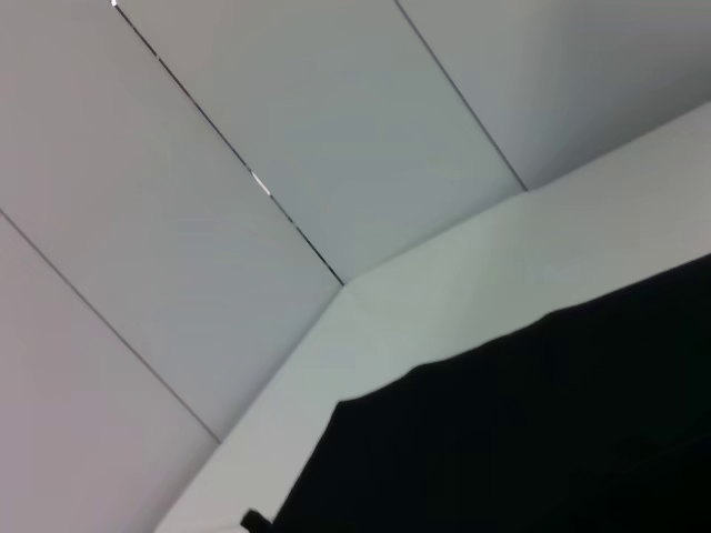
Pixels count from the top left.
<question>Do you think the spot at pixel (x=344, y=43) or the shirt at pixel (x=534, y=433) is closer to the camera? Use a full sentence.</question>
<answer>Of the spot at pixel (x=344, y=43) and the shirt at pixel (x=534, y=433), the camera is closer to the shirt at pixel (x=534, y=433).</answer>
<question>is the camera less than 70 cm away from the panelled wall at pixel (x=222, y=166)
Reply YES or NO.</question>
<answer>NO</answer>
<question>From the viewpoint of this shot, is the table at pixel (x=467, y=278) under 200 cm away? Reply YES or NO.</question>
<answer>YES</answer>
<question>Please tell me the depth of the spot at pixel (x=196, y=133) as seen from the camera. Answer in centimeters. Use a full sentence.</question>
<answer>Relative to the camera, the spot at pixel (x=196, y=133) sits at a depth of 114 cm.</answer>
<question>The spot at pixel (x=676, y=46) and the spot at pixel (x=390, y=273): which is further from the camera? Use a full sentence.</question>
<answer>Comparing the spot at pixel (x=676, y=46) with the spot at pixel (x=390, y=273), the object at greater depth is the spot at pixel (x=390, y=273).</answer>
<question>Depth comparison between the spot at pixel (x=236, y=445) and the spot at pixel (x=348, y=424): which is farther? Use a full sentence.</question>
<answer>Measured from the camera, the farther of the spot at pixel (x=236, y=445) and the spot at pixel (x=348, y=424) is the spot at pixel (x=236, y=445).</answer>
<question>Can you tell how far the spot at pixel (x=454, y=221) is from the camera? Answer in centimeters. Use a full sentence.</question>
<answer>Seen from the camera, the spot at pixel (x=454, y=221) lies at a depth of 111 cm.</answer>
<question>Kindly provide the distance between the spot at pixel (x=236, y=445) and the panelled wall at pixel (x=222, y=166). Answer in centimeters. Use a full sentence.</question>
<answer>The straight-line distance between the spot at pixel (x=236, y=445) and the panelled wall at pixel (x=222, y=166) is 48 cm.</answer>
